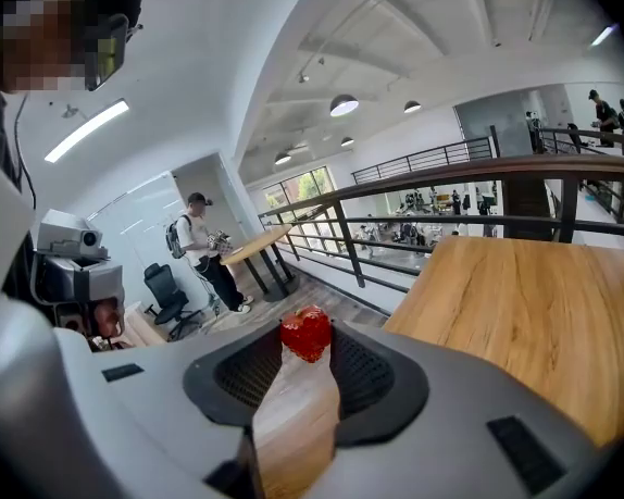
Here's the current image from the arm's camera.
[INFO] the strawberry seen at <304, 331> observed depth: 9 centimeters.
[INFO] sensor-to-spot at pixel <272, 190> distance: 416 centimeters.
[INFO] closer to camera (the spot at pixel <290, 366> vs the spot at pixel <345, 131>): The spot at pixel <290, 366>.
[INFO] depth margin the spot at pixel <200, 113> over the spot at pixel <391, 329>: 112 centimeters.
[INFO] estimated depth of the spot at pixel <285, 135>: 333 centimeters.
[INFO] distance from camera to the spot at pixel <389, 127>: 332 centimeters.
